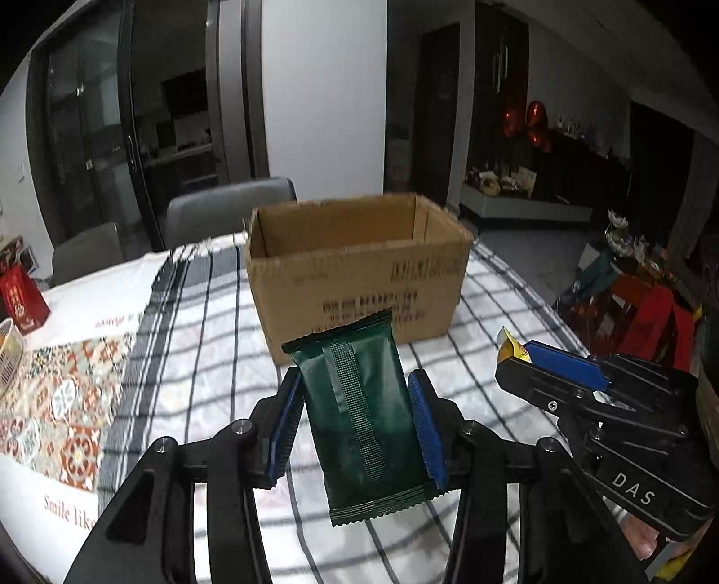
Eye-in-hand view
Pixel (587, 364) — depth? That's 11.0 cm.
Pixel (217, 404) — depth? That's 28.4 cm.
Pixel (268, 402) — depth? That's 9.4 cm.
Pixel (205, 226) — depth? That's 62.4 cm.
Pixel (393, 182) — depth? That's 336.8 cm.
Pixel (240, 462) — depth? That's 6.4 cm.
